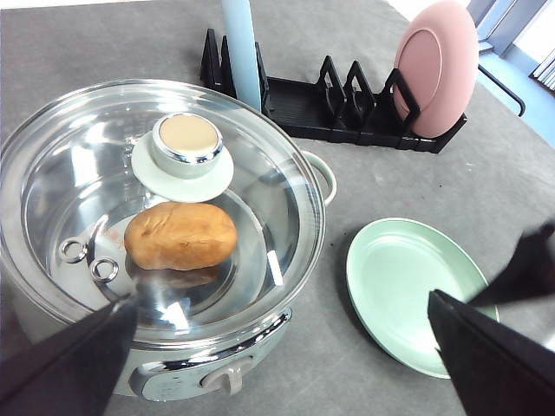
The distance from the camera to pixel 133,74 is 567 millimeters.
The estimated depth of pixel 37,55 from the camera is 530 millimeters.
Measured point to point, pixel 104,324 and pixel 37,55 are 573 millimeters apart.
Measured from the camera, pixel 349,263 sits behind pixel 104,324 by 373 millimeters.
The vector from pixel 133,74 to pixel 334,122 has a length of 301 millimeters.
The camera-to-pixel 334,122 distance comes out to 605 millimeters.
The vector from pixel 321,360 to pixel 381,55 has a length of 683 millimeters.
